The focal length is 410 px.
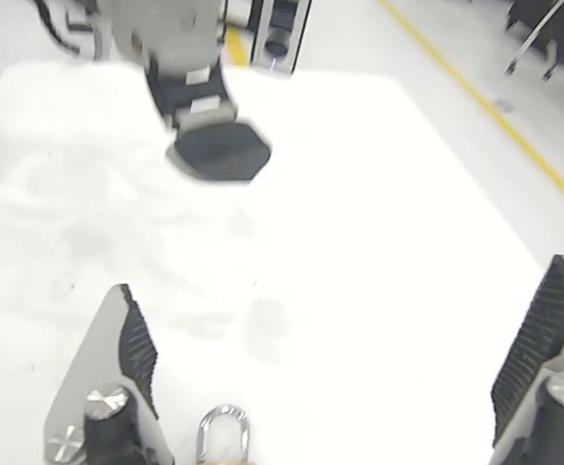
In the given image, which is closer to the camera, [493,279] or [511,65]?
[493,279]

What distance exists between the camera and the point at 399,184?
0.536m

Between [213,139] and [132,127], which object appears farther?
[132,127]

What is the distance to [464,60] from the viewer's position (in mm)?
2982

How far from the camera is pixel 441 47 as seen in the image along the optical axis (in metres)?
3.081

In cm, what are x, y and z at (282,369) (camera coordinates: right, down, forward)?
(0.3, 11.4, 33.7)

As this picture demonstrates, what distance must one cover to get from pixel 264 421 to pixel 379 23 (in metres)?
3.472

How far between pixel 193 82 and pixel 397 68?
2721 mm

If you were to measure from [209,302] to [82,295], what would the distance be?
0.109m

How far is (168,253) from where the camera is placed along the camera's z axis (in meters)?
0.406

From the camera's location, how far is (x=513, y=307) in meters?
0.419

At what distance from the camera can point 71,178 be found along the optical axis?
461 millimetres

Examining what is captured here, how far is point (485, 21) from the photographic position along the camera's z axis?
3802 mm

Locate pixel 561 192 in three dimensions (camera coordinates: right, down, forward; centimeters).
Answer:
(144.2, -21.3, 197.1)

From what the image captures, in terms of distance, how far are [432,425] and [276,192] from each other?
11.72 inches

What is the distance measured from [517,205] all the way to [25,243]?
1973 mm

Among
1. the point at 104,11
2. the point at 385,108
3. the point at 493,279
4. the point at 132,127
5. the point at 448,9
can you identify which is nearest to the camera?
the point at 104,11

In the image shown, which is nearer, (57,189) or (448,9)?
(57,189)

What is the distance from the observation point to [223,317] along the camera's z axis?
0.365 metres

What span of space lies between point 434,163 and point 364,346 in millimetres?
333

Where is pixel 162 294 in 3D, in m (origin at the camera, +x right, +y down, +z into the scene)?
(-0.104, 0.056, 0.373)

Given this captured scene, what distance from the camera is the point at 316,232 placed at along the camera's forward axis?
45.4cm

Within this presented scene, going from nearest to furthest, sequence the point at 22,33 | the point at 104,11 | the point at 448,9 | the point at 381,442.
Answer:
1. the point at 104,11
2. the point at 381,442
3. the point at 22,33
4. the point at 448,9
